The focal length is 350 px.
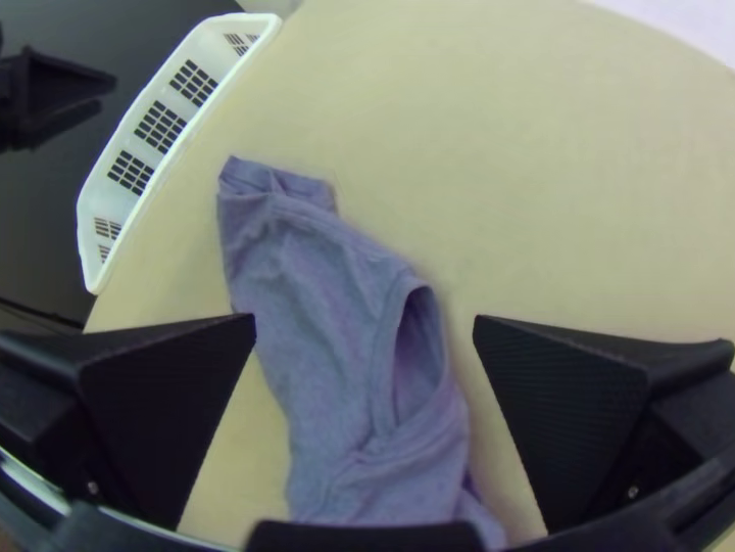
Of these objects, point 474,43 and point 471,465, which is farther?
point 474,43

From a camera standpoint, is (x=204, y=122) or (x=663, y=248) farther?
(x=204, y=122)

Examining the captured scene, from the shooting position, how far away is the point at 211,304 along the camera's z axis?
328 millimetres

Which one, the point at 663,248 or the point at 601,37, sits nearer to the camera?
the point at 663,248

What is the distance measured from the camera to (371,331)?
23.2 cm

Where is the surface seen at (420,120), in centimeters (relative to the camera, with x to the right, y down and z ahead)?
(4.6, -13.4, 28.0)

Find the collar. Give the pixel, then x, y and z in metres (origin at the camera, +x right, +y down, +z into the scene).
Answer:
(383, 377), at (0.010, 0.064, 0.214)

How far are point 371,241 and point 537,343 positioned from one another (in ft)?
0.623

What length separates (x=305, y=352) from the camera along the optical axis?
0.821 ft

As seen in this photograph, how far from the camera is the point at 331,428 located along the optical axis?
0.723ft

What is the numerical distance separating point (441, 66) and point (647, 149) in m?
0.202

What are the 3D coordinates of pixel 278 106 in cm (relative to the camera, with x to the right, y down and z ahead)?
(-10.5, -19.4, 36.4)

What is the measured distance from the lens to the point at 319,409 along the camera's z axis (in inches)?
9.05

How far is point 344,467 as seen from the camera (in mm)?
206

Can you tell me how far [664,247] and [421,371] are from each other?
0.189 metres

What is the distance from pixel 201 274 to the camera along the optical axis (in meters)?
0.345

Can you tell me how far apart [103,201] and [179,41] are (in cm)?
78.3

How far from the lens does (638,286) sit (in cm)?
18.1
